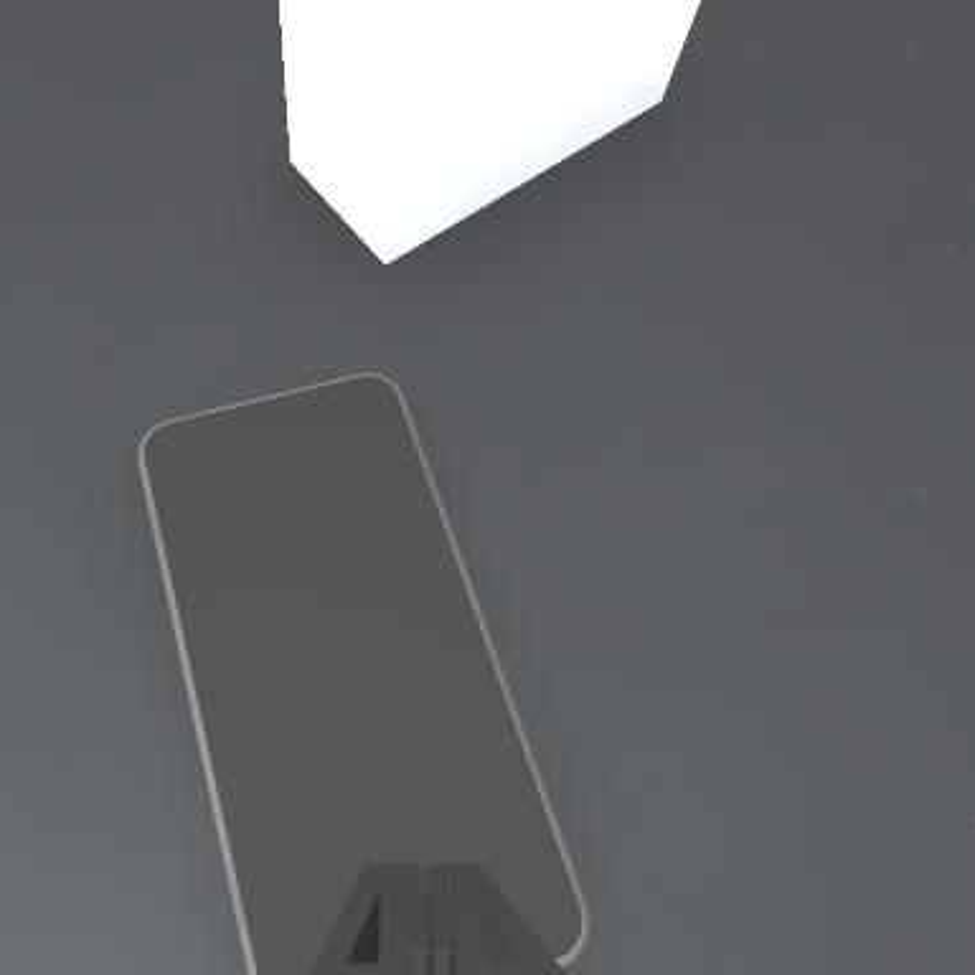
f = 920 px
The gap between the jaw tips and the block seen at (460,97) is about 19.8cm.
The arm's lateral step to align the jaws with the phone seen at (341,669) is 1.2cm to the left.
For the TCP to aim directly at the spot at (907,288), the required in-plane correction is 16.3cm to the right and 7.4cm up.
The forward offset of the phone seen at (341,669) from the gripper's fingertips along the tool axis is 10.0cm.
